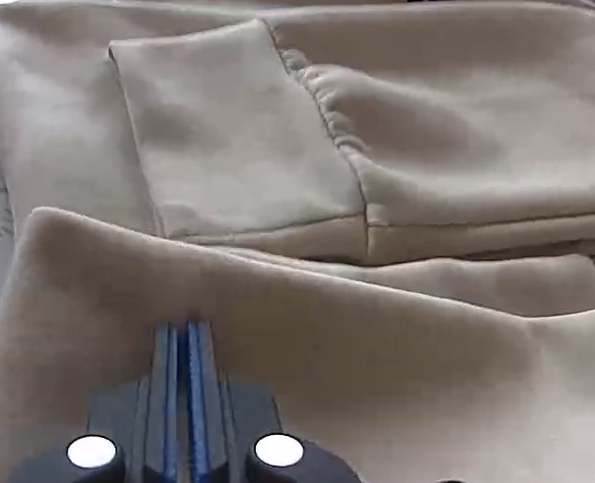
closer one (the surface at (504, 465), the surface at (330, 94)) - The surface at (504, 465).
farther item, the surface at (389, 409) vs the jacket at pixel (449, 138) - The jacket at pixel (449, 138).
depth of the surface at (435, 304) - 5.7 inches.
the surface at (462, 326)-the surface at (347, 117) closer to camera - The surface at (462, 326).
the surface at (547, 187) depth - 7.7 inches.
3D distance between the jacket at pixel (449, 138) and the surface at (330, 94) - 1.9 inches.
